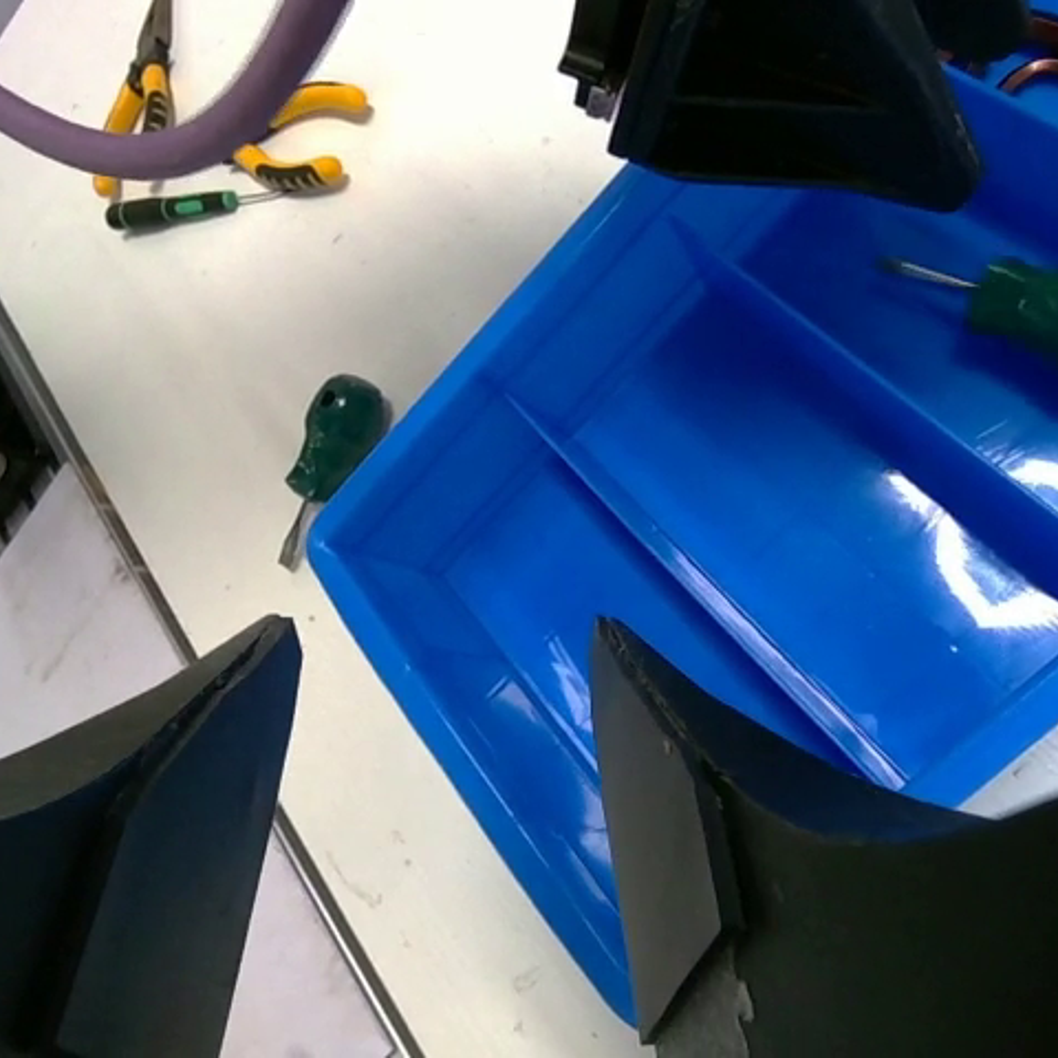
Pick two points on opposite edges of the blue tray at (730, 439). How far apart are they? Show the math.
Actual span: about 19.9 cm
Opposite edges: (611, 186), (1007, 762)
Span in pixels = sqrt((1007 - 611)^2 + (762 - 186)^2) = 699 px
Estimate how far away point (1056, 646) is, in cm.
26.2
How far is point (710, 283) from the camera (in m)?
0.324
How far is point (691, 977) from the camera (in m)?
0.083
